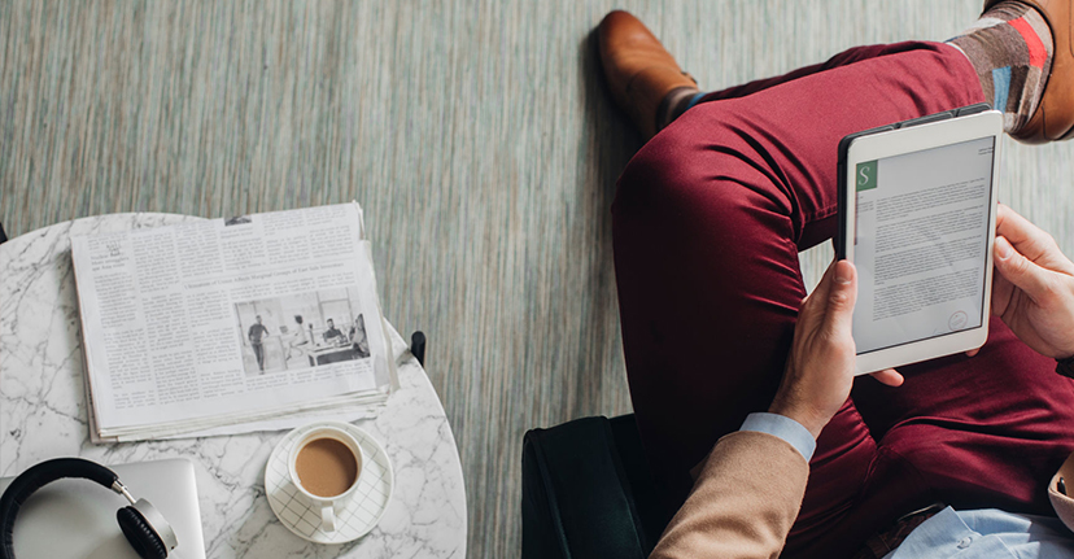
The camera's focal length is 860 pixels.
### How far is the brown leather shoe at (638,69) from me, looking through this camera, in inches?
51.0in.

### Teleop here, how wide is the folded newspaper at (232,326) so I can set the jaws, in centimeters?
The folded newspaper at (232,326): about 29.9cm.

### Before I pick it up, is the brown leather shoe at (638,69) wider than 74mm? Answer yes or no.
yes

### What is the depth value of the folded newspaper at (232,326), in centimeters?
The depth is 86.9cm.

